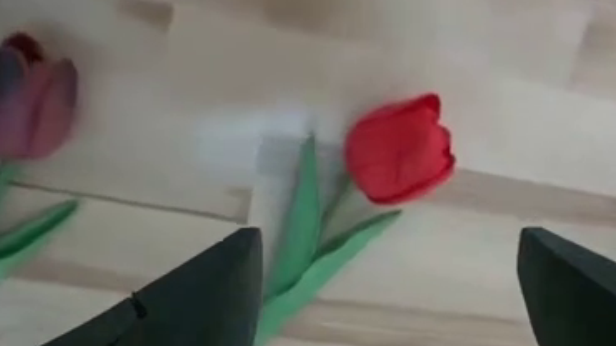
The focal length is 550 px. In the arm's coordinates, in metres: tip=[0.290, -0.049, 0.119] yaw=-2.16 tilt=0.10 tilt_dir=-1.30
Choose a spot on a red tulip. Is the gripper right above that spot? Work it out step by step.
Red tulip: pixel (398, 152)
Spot straight below the gripper: (359, 127)
Gap right in the image ≈ 0.014 m
Gap up in the image ≈ -0.007 m
Image right, in the arm's axes = (cos(yaw), sin(yaw)) = (cos(-2.16), sin(-2.16)) = (-0.556, -0.831)
Image up, in the arm's axes = (-sin(yaw), cos(yaw)) = (0.831, -0.556)
Move = gap right × image right + gap up × image up = 0.014 × (-0.556, -0.831) + (-0.007) × (0.831, -0.556) = (-0.014, -0.008) m
Target = tip + move = (0.290, -0.049) + (-0.014, -0.008) = (0.276, -0.057) m
Length of the move = √((-0.014)² + (-0.008)²) = 0.016 m
Lined up (within 0.02 m)? 0.016 < 0.02, so yes
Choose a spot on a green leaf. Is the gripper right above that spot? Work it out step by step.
Green leaf: pixel (298, 240)
Spot straight below the gripper: (359, 127)
Gap right in the image ≈ -0.027 m
Gap up in the image ≈ -0.053 m
Image right, in the arm's axes = (cos(yaw), sin(yaw)) = (cos(-2.16), sin(-2.16)) = (-0.556, -0.831)
Image up, in the arm's axes = (-sin(yaw), cos(yaw)) = (0.831, -0.556)
Move = gap right × image right + gap up × image up = -0.027 × (-0.556, -0.831) + (-0.053) × (0.831, -0.556) = (-0.029, 0.052) m
Target = tip + move = (0.290, -0.049) + (-0.029, 0.052) = (0.261, 0.003) m
Length of the move = √((-0.029)² + 0.052²) = 0.060 m
Lined up (within 0.02 m)? 0.060 ≥ 0.02, so no
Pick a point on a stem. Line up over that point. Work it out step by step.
Stem: pixel (2, 175)
Spot straight below the gripper: (359, 127)
Gap right in the image ≈ -0.150 m
Gap up in the image ≈ -0.018 m
Image right, in the arm's axes = (cos(yaw), sin(yaw)) = (cos(-2.16), sin(-2.16)) = (-0.556, -0.831)
Image up, in the arm's axes = (-sin(yaw), cos(yaw)) = (0.831, -0.556)
Move = gap right × image right + gap up × image up = -0.150 × (-0.556, -0.831) + (-0.018) × (0.831, -0.556) = (0.068, 0.135) m
Target = tip + move = (0.290, -0.049) + (0.068, 0.135) = (0.358, 0.086) m
Length of the move = √(0.068² + 0.135²) = 0.151 m
Lined up before the move (within 0.02 m)? 0.151 ≥ 0.02, so no
